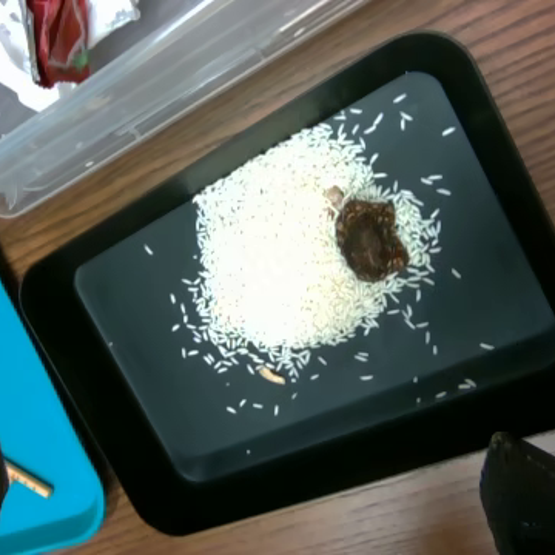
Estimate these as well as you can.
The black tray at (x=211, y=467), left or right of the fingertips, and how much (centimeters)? The off-center distance of the black tray at (x=211, y=467) from the gripper centerline is 2.0 cm to the left.
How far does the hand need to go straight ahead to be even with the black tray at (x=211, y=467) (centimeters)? The black tray at (x=211, y=467) lies ahead of the gripper tips, along the gripper axis, by 17.7 cm.
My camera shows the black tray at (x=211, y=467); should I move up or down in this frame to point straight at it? To be aimed dead at the black tray at (x=211, y=467), I should move in my camera view down.
